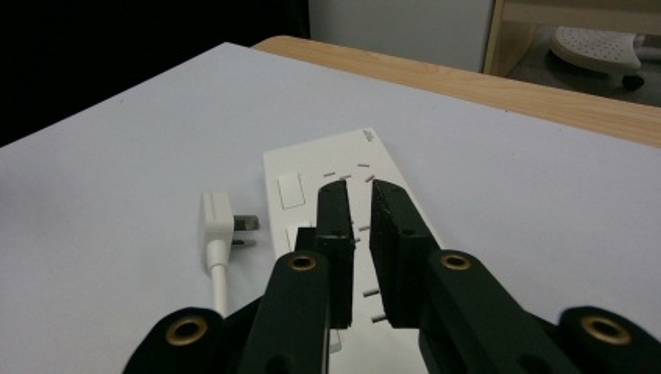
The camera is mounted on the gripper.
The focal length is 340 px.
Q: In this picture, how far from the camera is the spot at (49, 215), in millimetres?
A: 265 mm
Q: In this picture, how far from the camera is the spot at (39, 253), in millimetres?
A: 236 mm
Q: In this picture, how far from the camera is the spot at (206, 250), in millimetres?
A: 189 mm
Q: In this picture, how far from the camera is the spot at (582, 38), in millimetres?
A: 1425 mm
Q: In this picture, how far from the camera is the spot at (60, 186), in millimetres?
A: 293 mm
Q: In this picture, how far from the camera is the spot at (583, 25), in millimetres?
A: 1051 mm
